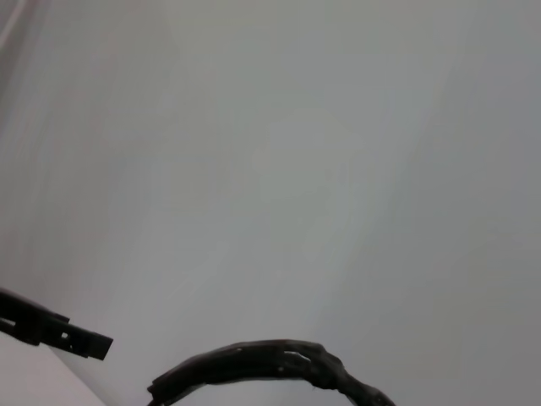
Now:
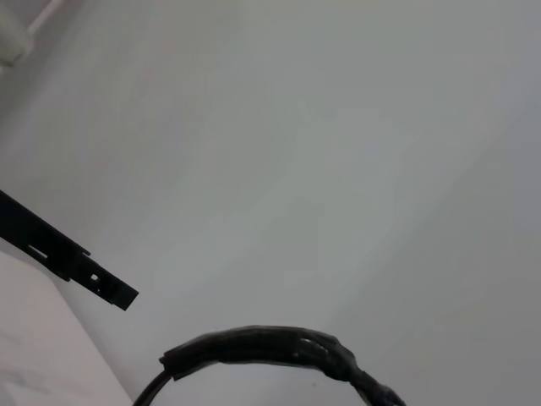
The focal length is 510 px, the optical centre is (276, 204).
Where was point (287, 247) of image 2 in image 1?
[268, 257]
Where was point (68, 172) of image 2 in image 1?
[38, 228]
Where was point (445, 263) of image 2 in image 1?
[421, 242]
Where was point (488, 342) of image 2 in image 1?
[476, 310]
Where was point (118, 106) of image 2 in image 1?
[75, 152]
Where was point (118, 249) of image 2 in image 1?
[103, 294]
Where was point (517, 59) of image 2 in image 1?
[449, 30]
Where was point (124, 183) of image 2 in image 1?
[96, 228]
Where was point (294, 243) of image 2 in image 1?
[274, 252]
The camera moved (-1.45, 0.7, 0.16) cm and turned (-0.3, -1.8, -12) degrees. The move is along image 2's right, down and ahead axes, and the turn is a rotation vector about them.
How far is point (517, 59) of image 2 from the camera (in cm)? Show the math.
Match in image 1: (449, 30)
Lens distortion: small
Corrected for the turn = (449, 30) rotated by (0.3, 1.8, 12) degrees = (501, 67)
Shift in x = 501 − 517 = -16 px
Pixels from centre = 501 − 276 = 225 px
Depth = (focal length × move right − pixels from centre × move ahead) ÷ shift = (510 × (-1.45) − 225 × 0.16) ÷ (-16) = (-739.5 − 36) ÷ (-16) = -775.5 ÷ (-16) = 48.5 cm
